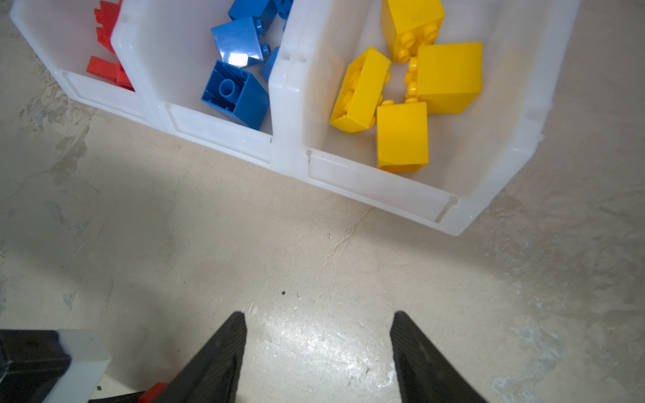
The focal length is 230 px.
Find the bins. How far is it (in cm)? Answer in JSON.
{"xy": [377, 190], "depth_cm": 14.9}
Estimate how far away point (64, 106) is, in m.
0.27
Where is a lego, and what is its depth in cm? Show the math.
Pixel: (450, 76)
Edges: (417, 78), (481, 78)
Size in the image = 481 − 417 = 64 px
Physical size ≈ 4.0 cm
Distance = focal length × physical size / size in the image = 230 × 4.0 / 64 = 14.4 cm
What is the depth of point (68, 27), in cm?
20.6
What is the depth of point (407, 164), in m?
0.15
